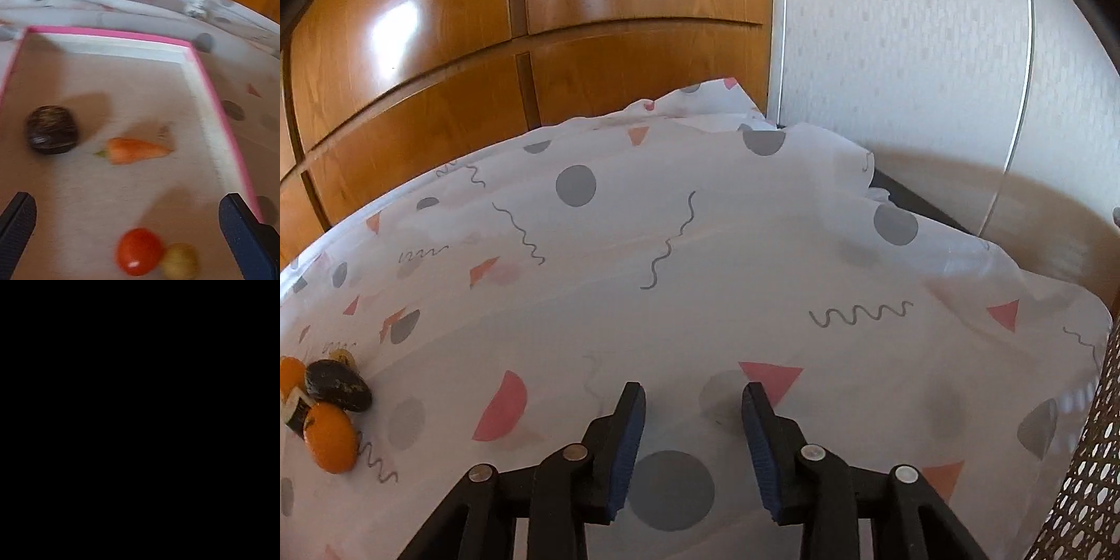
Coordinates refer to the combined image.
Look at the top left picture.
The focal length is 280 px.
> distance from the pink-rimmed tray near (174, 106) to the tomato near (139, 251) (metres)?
Best guess: 0.156 m.
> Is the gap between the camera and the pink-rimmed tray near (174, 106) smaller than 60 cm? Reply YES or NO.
YES
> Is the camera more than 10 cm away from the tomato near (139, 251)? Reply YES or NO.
YES
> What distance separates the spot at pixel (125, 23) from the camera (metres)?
0.330 m.
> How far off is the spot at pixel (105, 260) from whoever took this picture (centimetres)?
16.7 cm from the camera.
